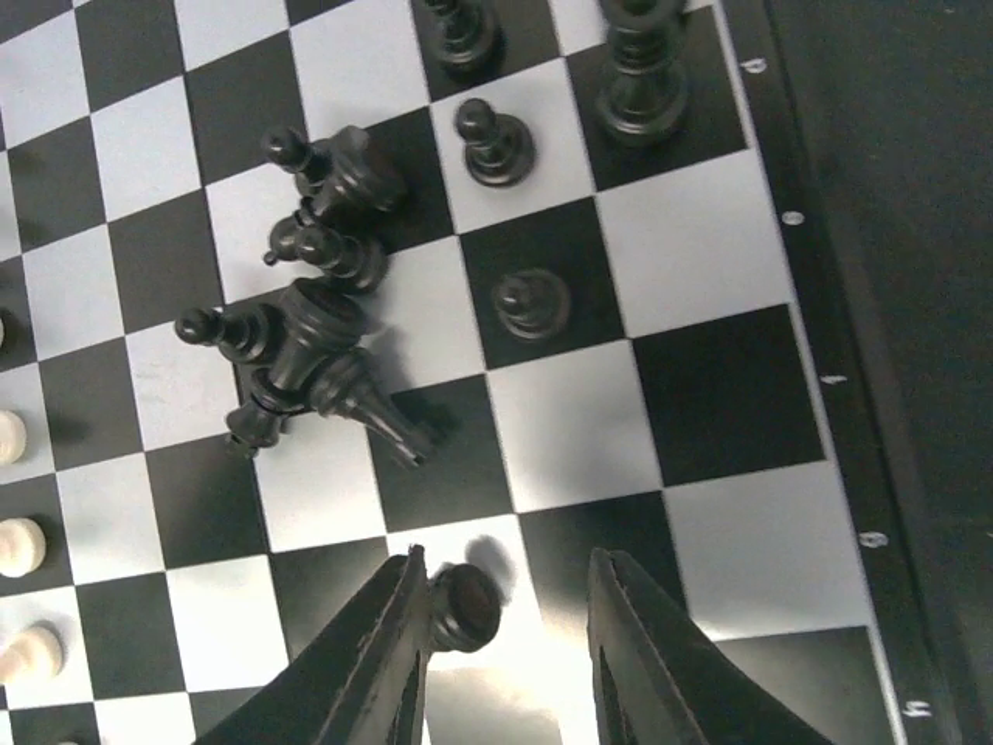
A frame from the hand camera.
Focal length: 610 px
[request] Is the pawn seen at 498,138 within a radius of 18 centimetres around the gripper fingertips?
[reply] yes
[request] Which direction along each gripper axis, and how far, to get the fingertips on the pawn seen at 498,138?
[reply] 0.2 centimetres left, 6.1 centimetres up and 5.6 centimetres forward
